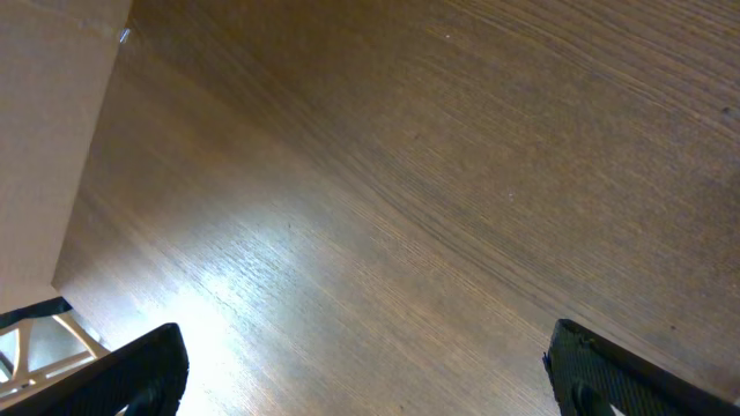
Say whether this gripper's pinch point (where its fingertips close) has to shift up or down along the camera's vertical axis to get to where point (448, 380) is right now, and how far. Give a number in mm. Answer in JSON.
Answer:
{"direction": "down", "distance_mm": 117}

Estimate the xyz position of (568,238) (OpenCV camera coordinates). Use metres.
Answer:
(0.146, 0.022, 0.278)

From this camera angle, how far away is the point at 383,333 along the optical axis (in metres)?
0.35

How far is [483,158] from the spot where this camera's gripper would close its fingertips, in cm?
23.1

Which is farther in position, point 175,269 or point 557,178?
point 175,269

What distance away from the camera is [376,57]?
31.9cm

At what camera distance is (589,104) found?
0.864 feet

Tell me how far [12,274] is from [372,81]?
1.797 feet

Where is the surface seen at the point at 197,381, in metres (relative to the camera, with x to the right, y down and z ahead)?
(-0.212, 0.210, 0.453)

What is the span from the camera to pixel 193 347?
44.6 cm

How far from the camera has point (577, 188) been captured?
0.27 meters

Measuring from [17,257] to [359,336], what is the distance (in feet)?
1.57

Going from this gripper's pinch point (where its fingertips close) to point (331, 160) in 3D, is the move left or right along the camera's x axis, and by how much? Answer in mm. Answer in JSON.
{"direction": "left", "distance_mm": 36}

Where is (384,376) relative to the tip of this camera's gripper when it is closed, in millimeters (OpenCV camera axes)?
(13, 123, 256)

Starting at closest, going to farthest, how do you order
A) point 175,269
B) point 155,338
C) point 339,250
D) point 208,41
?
1. point 155,338
2. point 339,250
3. point 208,41
4. point 175,269

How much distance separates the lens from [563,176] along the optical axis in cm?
27.5

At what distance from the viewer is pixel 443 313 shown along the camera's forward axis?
0.32 meters

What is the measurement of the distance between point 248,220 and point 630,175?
0.34 metres

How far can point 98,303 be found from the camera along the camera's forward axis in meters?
0.51

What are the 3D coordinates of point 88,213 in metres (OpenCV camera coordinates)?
(-0.376, 0.005, 0.493)

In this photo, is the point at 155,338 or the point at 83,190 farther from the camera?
the point at 83,190

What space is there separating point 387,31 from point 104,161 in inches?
15.50

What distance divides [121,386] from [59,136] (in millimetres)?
513

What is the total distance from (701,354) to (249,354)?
399mm

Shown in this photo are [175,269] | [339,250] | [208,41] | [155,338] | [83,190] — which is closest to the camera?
[155,338]

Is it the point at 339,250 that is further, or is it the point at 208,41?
the point at 208,41

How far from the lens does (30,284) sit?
52.5 centimetres
